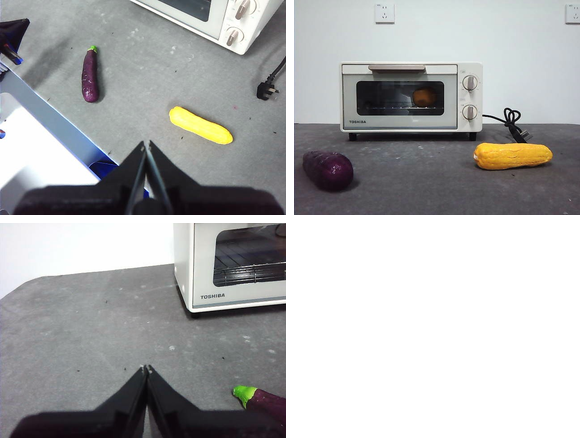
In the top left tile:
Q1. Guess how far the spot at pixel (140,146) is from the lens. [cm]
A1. It's roughly 11.8 cm from the lens.

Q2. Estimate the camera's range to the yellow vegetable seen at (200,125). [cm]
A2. Maybe 39.8 cm.

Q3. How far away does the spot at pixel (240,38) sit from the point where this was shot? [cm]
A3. 40.8 cm or so.

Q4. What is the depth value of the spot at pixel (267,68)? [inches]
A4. 18.0 in, roughly.

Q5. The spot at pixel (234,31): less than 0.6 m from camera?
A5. Yes

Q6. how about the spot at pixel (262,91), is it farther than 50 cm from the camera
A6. No

